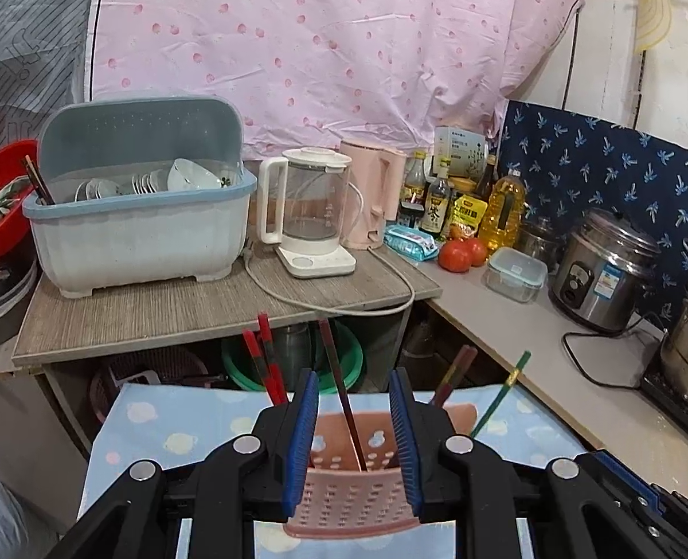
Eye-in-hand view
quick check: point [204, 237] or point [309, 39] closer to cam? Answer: Point [204, 237] is nearer.
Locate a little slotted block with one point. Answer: I'd need a view that shows the little slotted block, and this one doesn't.
